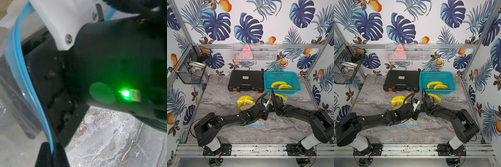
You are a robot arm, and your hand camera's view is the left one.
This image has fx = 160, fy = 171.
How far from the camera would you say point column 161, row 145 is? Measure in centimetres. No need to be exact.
~30 centimetres

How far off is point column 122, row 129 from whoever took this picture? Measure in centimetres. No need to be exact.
~27 centimetres

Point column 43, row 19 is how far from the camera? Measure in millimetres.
~83 millimetres

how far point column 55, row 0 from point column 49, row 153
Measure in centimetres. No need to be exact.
~8 centimetres

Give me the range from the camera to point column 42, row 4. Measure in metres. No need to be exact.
~0.08 metres

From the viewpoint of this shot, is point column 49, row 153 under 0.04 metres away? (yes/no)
no

